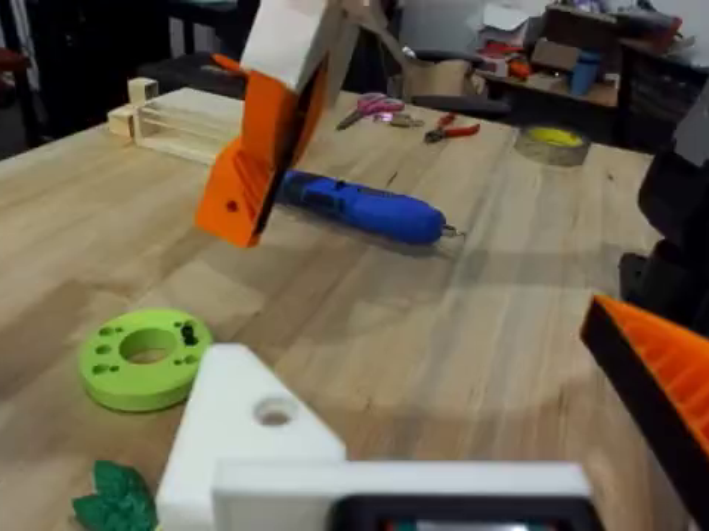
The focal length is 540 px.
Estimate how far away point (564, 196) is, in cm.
69.5
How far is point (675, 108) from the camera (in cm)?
135.6
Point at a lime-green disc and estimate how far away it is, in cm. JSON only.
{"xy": [144, 351], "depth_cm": 38.9}
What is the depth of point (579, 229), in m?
0.622
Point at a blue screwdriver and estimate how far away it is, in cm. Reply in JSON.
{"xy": [390, 214], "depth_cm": 54.0}
